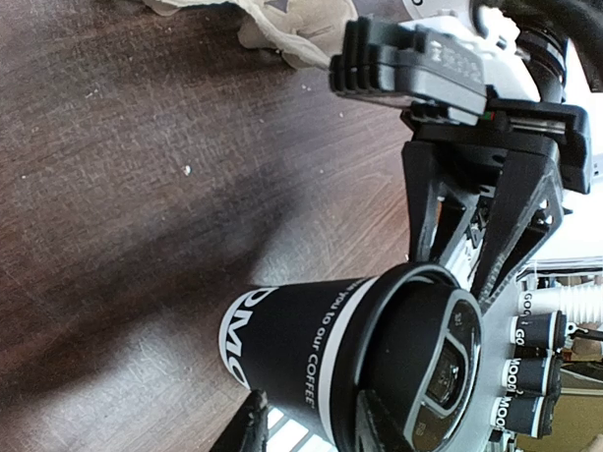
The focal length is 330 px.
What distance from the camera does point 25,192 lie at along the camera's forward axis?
11.6cm

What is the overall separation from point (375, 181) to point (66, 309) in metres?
0.256

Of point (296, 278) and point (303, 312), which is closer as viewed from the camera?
point (303, 312)

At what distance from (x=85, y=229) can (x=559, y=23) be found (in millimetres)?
270

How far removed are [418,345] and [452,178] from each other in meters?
0.106

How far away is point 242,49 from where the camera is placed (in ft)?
0.679

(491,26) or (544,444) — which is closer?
(491,26)

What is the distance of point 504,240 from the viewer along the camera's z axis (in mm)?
120

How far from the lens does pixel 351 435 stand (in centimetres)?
9.1

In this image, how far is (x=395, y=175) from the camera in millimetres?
317

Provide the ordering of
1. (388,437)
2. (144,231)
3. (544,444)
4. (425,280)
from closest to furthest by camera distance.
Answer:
(388,437) < (425,280) < (144,231) < (544,444)

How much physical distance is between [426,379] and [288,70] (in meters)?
0.227

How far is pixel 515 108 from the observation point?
119 millimetres

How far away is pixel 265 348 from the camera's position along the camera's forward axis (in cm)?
13.7

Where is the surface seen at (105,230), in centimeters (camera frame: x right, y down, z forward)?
(-9.6, 0.2, 14.3)

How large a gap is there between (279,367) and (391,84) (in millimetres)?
110

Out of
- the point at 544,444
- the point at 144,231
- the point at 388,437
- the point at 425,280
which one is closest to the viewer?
the point at 388,437

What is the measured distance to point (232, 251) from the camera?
0.623ft

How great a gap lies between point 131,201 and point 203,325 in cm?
7.7

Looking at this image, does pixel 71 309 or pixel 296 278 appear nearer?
pixel 71 309

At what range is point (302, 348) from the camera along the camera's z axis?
0.387 ft

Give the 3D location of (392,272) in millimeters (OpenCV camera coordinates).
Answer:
(32, 16, 113)

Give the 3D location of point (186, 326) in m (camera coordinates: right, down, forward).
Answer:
(-0.062, 0.054, 0.166)
